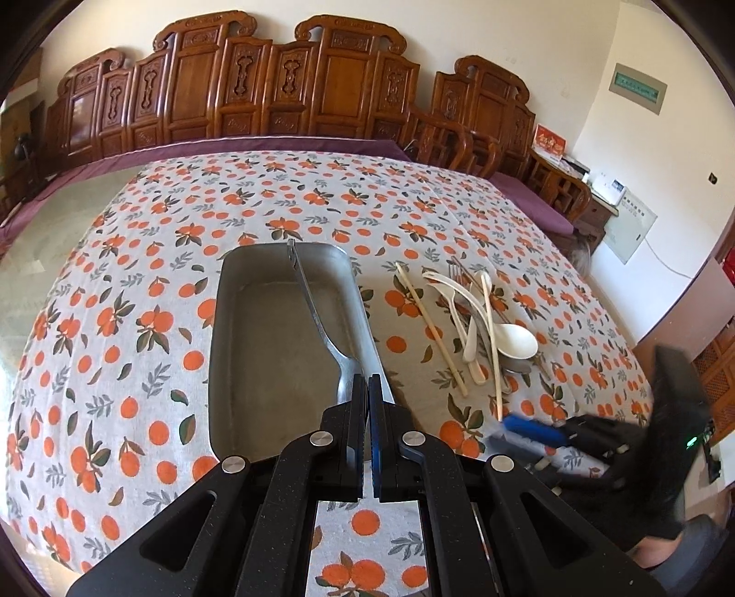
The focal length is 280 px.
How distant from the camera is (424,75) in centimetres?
102.9

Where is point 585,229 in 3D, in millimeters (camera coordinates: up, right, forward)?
(510, 1347, 1300)

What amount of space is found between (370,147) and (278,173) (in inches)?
28.70

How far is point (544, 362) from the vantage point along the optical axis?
12.20 inches

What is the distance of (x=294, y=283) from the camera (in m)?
0.304

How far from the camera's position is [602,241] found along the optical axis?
137.8 cm

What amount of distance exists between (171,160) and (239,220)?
1.313 ft

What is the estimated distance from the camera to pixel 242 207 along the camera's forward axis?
1.291 ft

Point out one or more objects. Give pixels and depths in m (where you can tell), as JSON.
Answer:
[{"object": "metal spoon", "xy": [342, 367]}, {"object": "metal tray", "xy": [220, 321], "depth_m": 0.209}]

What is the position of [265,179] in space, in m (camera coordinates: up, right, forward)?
(0.254, -0.193, 0.472)

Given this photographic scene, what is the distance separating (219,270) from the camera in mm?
299

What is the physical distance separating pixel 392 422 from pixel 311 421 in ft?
0.466

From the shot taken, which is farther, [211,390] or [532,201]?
[532,201]

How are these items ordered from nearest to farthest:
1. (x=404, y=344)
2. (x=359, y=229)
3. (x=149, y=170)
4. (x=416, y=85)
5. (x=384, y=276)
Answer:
(x=404, y=344), (x=384, y=276), (x=359, y=229), (x=149, y=170), (x=416, y=85)

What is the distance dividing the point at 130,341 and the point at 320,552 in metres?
0.259

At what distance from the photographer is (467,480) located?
6.6 cm

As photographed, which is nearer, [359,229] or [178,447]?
[178,447]

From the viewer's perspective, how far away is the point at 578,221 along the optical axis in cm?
123.8
